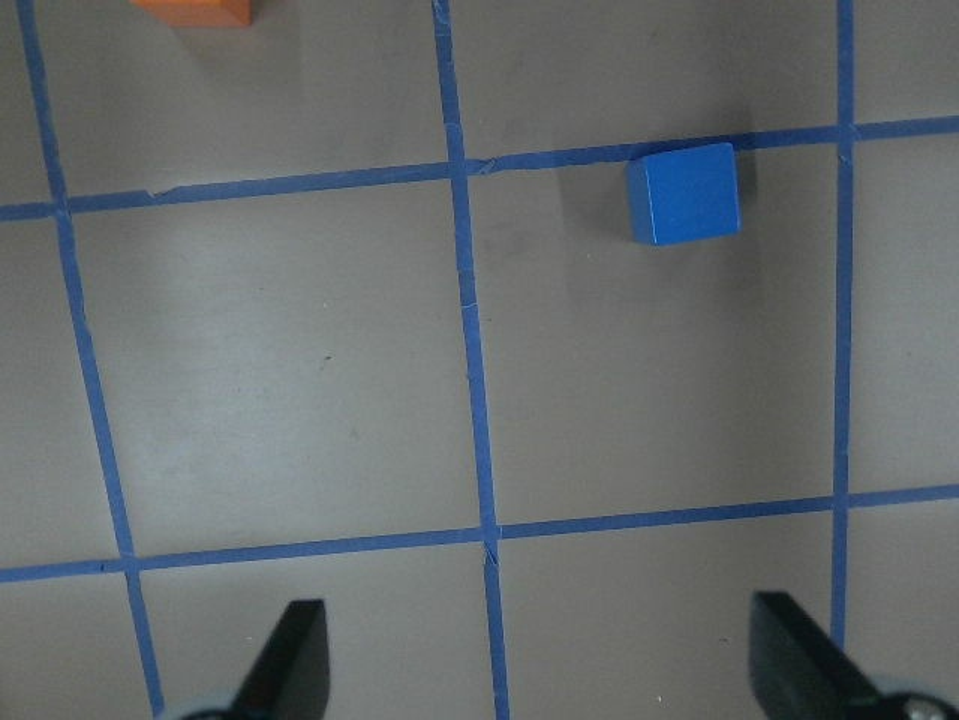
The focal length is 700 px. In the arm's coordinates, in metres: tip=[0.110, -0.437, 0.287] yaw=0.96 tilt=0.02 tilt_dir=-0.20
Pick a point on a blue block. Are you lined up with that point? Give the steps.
Blue block: pixel (684, 195)
Spot straight below the gripper: (499, 391)
Gap right in the image ≈ 0.102 m
Gap up in the image ≈ 0.116 m
Image right, in the arm's axes = (cos(yaw), sin(yaw)) = (cos(0.96), sin(0.96)) = (0.574, 0.819)
Image up, in the arm's axes = (-sin(yaw), cos(yaw)) = (-0.819, 0.574)
Move = gap right × image right + gap up × image up = 0.102 × (0.574, 0.819) + 0.116 × (-0.819, 0.574) = (-0.036, 0.150) m
Goal = tip + move = (0.110, -0.437) + (-0.036, 0.150) = (0.074, -0.287) m
Distance to move = √((-0.036)² + 0.150²) = 0.154 m
Lined up (within 0.02 m)? 0.154 ≥ 0.02, so no
